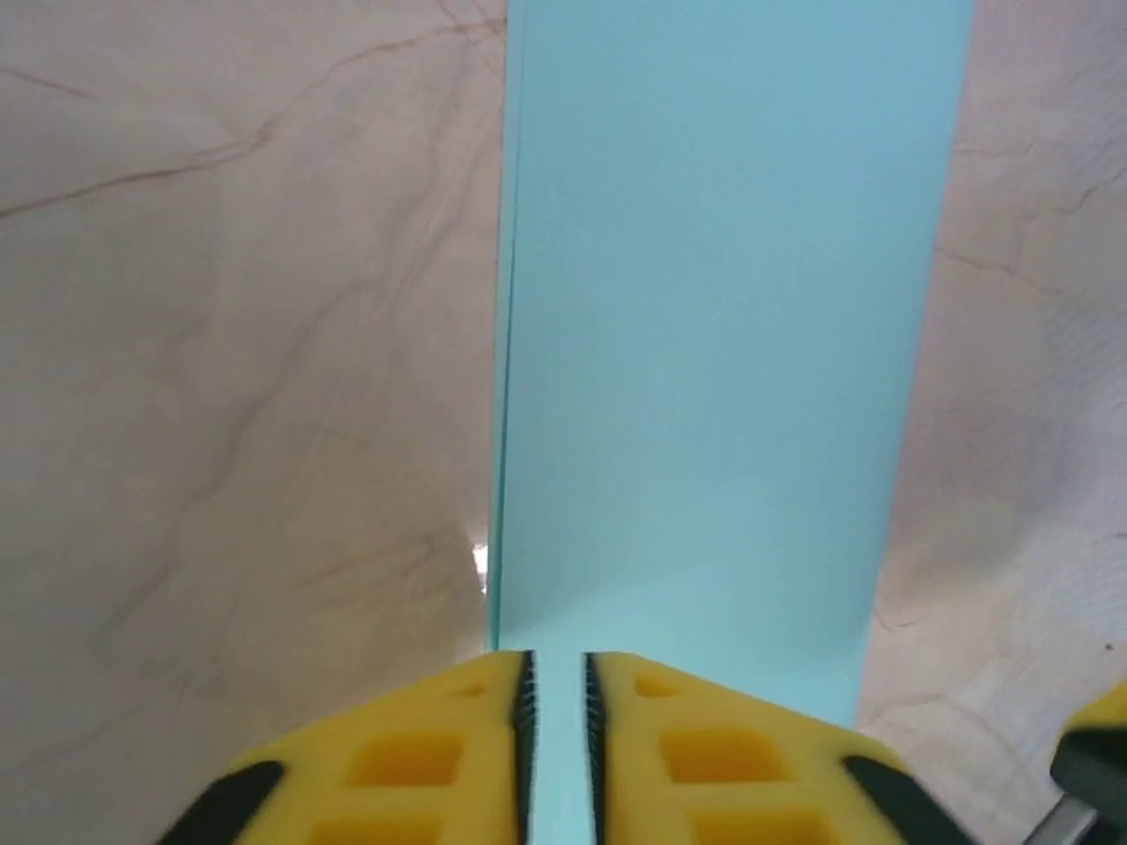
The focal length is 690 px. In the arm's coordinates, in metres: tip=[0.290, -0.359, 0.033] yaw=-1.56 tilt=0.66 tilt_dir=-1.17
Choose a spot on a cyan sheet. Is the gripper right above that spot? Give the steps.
Cyan sheet: at (726, 166)
Where the gripper would land: (505, 643)
Error right in the picture ≈ 0.041 m
Error up in the picture ≈ 0.071 m
Picture right, in the arm's axes = (cos(yaw), sin(yaw)) = (cos(-1.56), sin(-1.56)) = (0.011, -1.000)
Picture up, in the arm's axes = (-sin(yaw), cos(yaw)) = (1.000, 0.011)
Move = error right * picture right + error up * picture up = 0.041 * (0.011, -1.000) + 0.071 * (1.000, 0.011) = (0.071, -0.040) m
Goal = tip + move = (0.290, -0.359) + (0.071, -0.040) = (0.361, -0.399) m
Distance to move = sqrt(0.071^2 + (-0.040)^2) = 0.081 m
Lined up (within 0.02 m)? 0.081 >= 0.02, so no
